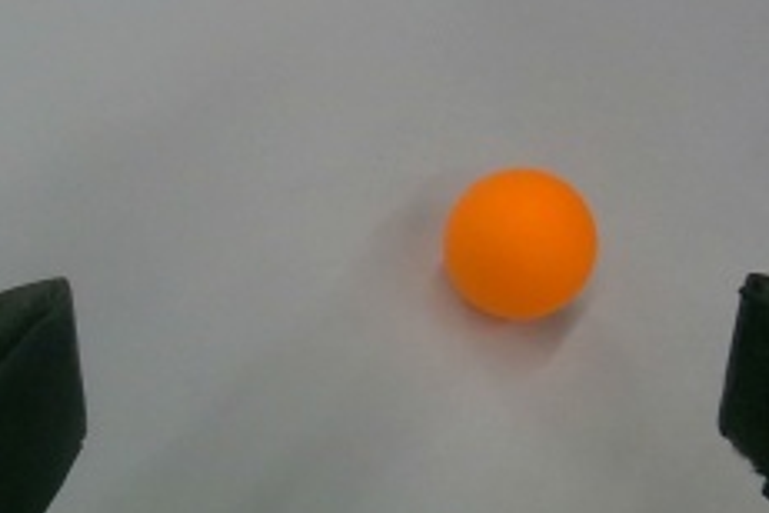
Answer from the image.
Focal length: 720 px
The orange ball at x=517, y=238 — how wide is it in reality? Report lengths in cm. Roughly 3.8 cm.
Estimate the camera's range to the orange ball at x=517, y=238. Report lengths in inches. Roughly 7.0 in.
